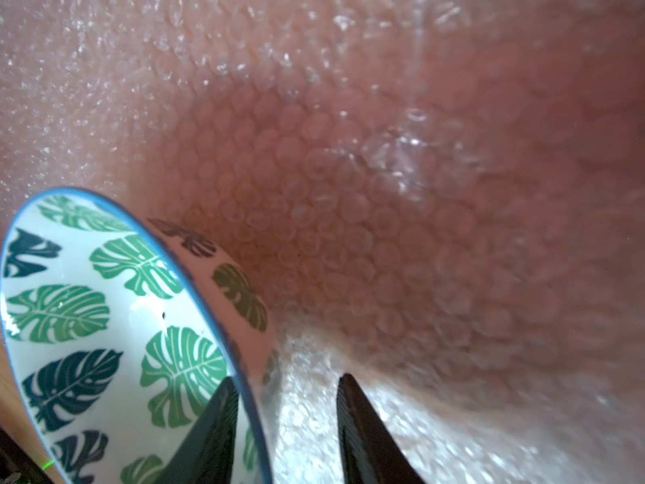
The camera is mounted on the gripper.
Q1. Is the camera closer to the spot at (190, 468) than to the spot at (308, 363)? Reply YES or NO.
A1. YES

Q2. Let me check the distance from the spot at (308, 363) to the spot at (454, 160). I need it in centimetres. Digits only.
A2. 9

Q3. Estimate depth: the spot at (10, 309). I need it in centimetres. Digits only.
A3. 9

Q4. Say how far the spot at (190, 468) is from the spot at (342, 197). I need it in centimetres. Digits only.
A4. 8

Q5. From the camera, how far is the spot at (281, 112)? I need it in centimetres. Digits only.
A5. 10

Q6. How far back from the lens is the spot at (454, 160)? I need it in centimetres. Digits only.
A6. 9

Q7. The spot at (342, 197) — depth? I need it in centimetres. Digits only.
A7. 10

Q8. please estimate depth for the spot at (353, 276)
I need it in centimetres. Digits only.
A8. 11

